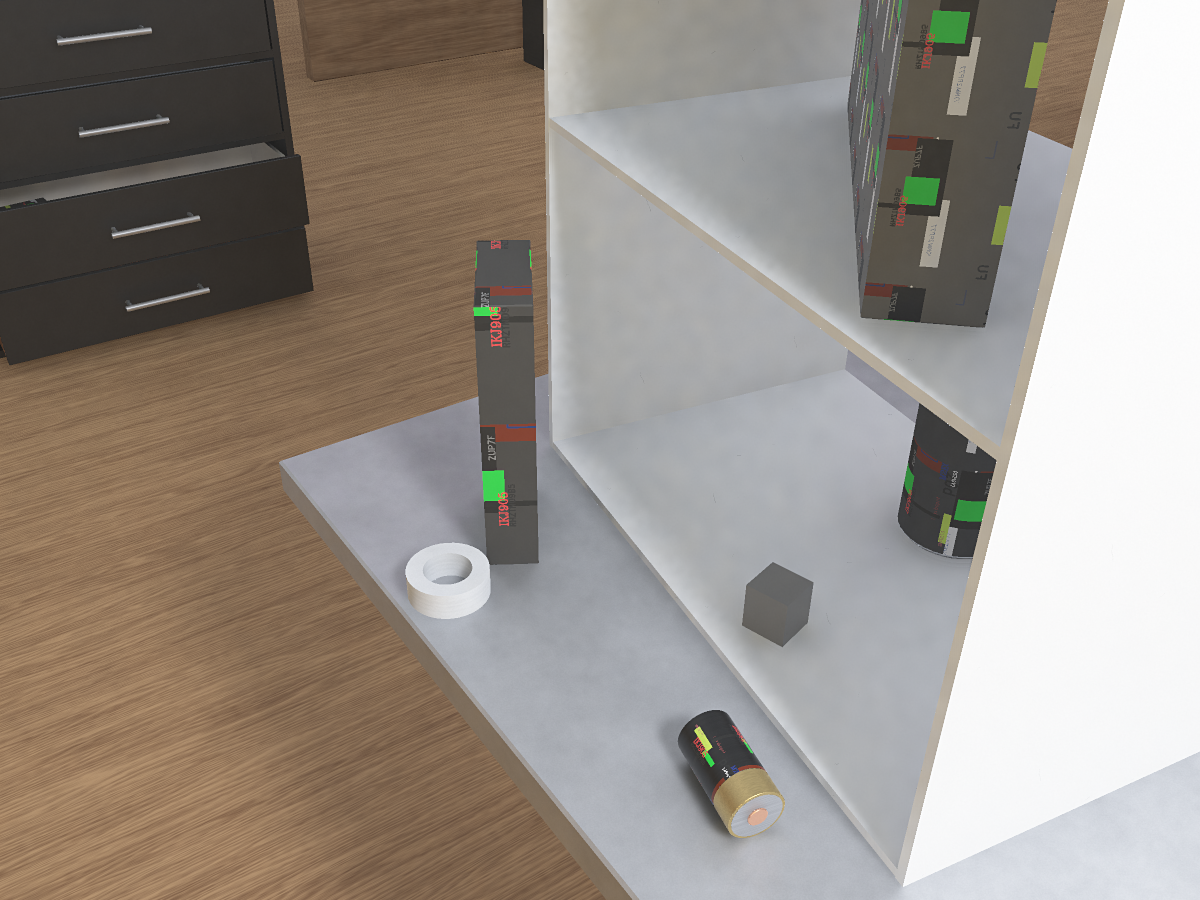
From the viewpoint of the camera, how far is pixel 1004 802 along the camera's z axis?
585 millimetres

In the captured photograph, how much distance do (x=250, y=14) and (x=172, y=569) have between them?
1.085 m

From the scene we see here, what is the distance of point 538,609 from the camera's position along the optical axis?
753 millimetres

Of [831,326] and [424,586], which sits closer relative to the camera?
[831,326]

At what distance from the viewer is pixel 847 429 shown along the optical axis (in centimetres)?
92.5

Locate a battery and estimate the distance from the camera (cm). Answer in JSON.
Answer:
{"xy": [730, 774], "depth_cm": 60.2}

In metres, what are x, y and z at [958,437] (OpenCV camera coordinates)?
(0.227, -0.008, 0.739)

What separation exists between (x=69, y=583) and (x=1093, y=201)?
1618 mm

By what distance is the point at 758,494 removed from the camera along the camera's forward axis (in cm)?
85.1

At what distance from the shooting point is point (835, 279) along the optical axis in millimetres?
565

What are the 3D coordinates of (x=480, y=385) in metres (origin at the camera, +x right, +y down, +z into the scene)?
(-0.073, -0.039, 0.710)

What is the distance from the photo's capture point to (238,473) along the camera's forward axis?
6.290 ft

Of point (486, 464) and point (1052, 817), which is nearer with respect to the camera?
point (1052, 817)

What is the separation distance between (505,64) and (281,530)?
8.408 ft

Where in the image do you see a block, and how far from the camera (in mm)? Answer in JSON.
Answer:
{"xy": [777, 604], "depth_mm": 704}

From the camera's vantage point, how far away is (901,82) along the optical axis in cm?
47.2

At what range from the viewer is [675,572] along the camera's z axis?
0.776 m

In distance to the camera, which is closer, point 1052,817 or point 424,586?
point 1052,817

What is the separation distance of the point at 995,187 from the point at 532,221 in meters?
2.383
